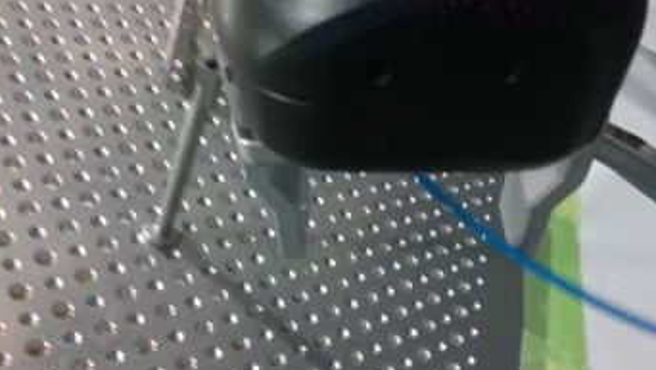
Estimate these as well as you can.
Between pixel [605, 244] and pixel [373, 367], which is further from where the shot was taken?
pixel [605, 244]
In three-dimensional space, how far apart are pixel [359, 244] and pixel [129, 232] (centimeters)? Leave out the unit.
13.3
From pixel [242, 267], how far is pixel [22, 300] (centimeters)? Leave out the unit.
10.4
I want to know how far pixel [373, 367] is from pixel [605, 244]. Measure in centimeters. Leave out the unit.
24.9
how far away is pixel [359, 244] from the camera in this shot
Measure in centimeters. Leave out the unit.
36.1
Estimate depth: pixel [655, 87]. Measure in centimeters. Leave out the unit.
66.8
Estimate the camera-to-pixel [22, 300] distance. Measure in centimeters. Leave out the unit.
27.0
